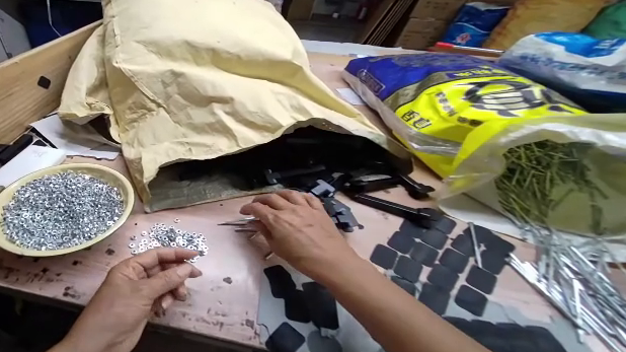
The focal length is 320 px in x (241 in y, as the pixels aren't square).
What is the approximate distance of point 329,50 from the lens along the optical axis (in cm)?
111.3

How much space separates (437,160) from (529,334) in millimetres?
301

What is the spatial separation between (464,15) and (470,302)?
2482 mm

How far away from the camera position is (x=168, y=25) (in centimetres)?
47.9

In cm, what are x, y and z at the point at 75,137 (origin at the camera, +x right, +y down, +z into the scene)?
(-41.0, -7.6, 46.9)

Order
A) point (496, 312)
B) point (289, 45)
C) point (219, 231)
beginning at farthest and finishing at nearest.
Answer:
point (289, 45) > point (496, 312) > point (219, 231)

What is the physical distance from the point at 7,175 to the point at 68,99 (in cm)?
19.9

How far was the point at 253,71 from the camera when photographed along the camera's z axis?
0.549m

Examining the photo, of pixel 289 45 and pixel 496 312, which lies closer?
pixel 496 312

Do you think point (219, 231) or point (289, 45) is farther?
point (289, 45)

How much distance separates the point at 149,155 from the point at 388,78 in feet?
1.911

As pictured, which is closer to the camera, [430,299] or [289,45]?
[430,299]

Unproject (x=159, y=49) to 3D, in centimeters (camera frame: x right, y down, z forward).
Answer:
(-25.8, -29.4, 48.2)

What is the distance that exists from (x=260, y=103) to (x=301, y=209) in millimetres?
203

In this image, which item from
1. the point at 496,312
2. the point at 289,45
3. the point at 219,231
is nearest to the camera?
the point at 219,231

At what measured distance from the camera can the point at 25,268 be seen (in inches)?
12.74

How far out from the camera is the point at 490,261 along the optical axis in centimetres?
55.9

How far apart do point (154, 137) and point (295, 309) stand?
35.0 centimetres

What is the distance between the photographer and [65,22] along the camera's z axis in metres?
1.222

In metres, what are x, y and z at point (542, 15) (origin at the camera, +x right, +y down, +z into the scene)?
(1.163, -1.140, 2.021)

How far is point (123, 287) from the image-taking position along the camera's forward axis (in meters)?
0.280

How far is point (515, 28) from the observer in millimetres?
2094

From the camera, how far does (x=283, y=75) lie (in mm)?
569
